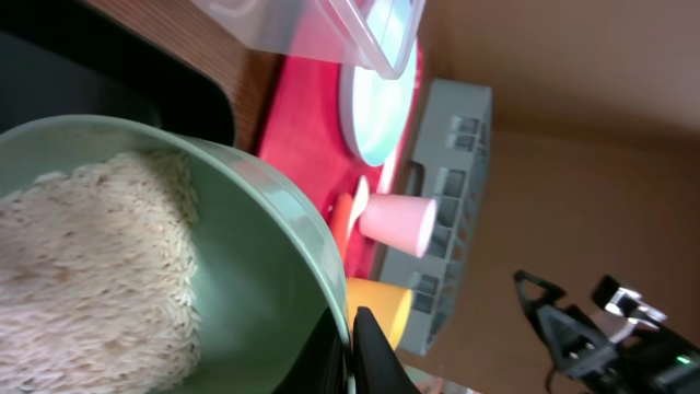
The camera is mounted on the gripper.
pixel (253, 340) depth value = 13 cm.
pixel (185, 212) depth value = 12 cm.
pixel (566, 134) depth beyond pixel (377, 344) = 91 cm.
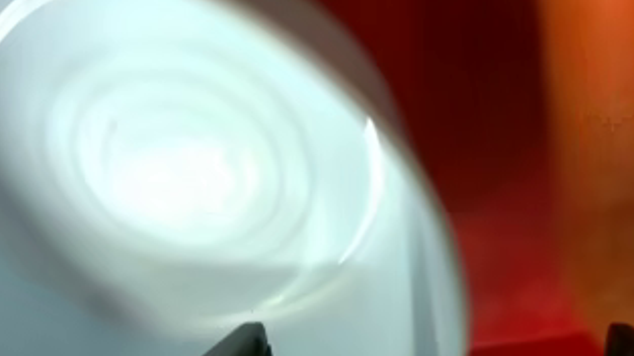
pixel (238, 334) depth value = 9 cm.
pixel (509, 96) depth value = 13 cm.
